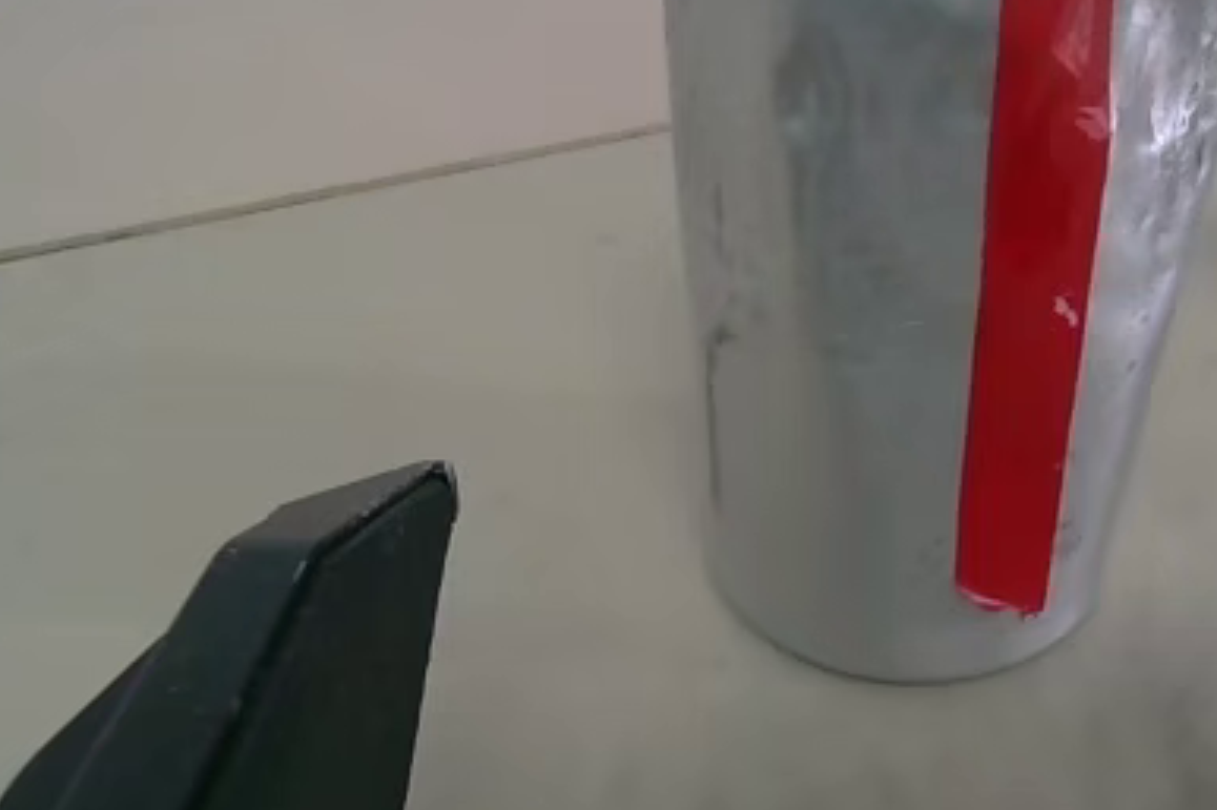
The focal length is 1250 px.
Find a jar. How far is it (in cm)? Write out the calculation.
Pixel: (953, 215)
Edges: (676, 181), (1209, 181)
Apparent size = 1209 − 676 = 533 px
True size ≈ 5.0 cm
Depth = focal length × true size / apparent size = 1250 × 5.0 / 533 = 11.7 cm
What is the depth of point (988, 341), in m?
0.12
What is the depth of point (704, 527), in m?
0.16
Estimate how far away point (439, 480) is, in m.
0.10
